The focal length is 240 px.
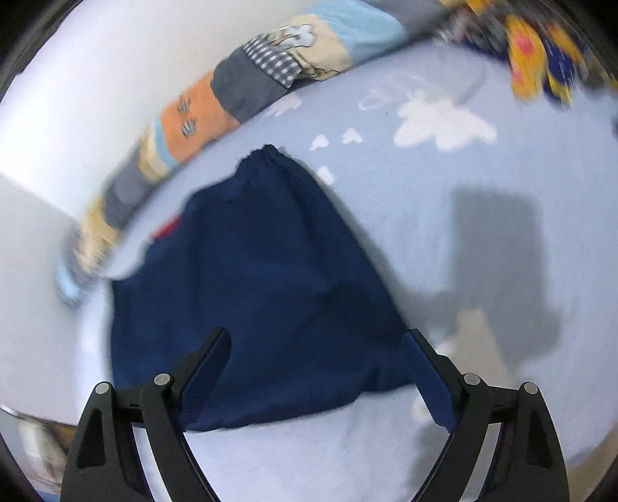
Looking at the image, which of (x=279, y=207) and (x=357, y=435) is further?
(x=279, y=207)

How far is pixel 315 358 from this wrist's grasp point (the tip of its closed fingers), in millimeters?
57

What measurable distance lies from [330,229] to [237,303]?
11.4 centimetres

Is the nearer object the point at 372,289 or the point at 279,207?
the point at 372,289

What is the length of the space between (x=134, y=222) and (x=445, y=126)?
780 millimetres

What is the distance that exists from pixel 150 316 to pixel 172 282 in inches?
2.79

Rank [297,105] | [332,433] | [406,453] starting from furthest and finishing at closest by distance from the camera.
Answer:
1. [297,105]
2. [332,433]
3. [406,453]

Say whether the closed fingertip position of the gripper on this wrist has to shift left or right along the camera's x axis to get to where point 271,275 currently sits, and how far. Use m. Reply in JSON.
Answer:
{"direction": "left", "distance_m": 0.039}

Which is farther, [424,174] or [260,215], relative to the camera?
[260,215]

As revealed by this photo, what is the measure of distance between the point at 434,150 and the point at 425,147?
0.038 ft

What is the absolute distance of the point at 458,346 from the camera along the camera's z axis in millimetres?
144

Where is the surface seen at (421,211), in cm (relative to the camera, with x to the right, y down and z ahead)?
(9.8, -4.8, 19.5)

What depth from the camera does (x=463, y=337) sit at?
0.14 metres

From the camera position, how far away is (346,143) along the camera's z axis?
0.27 meters

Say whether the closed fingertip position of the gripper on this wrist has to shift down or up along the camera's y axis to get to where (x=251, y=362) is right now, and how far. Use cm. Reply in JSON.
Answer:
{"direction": "down", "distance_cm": 5.1}

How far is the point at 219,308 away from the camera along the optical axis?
0.23m

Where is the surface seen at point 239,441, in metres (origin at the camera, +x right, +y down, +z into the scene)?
(-0.073, 0.178, 0.183)

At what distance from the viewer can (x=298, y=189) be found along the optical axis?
0.25 metres

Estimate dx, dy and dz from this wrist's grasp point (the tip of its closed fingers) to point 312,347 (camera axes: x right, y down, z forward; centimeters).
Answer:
(-0.1, 2.8, 4.9)

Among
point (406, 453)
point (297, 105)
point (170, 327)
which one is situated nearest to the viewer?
point (406, 453)

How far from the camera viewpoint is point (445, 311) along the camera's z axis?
15.7 cm

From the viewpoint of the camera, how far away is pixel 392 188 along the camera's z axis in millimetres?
217

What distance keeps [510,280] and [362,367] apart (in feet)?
0.45

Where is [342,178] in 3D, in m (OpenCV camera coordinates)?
(0.033, -0.094, 0.251)

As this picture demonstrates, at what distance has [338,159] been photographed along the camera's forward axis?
265 millimetres

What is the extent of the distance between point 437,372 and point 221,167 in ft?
1.50

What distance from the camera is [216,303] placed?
0.23 m
